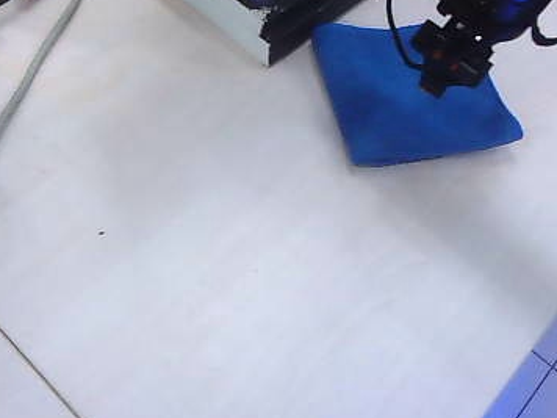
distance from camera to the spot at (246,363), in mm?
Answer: approx. 512 mm
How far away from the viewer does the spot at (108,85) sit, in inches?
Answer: approx. 24.4 in
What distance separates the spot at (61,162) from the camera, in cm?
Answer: approx. 57.3 cm
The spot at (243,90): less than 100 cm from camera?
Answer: yes
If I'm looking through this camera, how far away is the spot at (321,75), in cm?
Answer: approx. 66.6 cm
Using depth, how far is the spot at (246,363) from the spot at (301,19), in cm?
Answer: approx. 32.4 cm
